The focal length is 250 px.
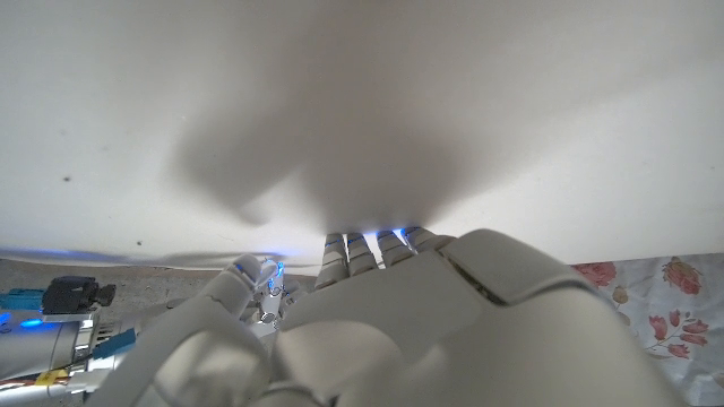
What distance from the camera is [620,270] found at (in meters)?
0.43

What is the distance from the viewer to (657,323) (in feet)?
1.26

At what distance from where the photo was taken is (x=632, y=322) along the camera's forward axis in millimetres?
403

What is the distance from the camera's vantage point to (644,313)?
1.301ft

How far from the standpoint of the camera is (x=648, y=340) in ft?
1.27

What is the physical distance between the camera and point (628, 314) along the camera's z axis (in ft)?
1.34

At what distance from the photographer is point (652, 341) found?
38.3 cm
